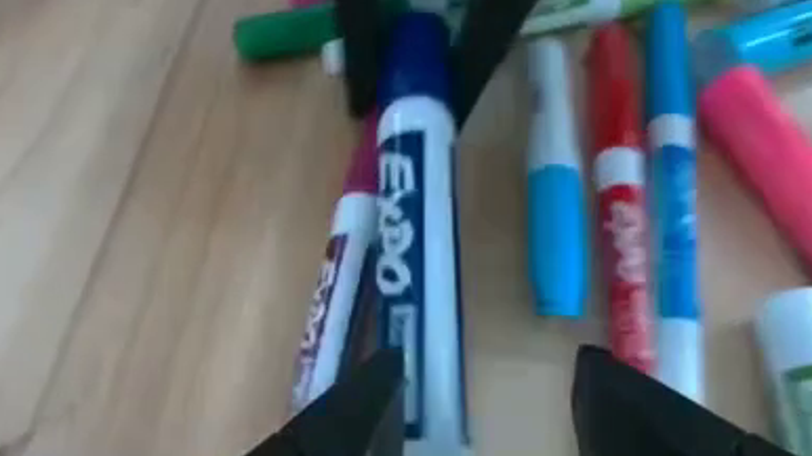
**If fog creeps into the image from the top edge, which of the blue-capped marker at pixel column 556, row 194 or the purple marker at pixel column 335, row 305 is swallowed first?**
The blue-capped marker

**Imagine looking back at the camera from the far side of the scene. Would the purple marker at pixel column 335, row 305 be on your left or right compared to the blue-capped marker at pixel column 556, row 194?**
Right

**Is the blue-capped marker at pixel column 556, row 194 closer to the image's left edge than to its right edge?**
No

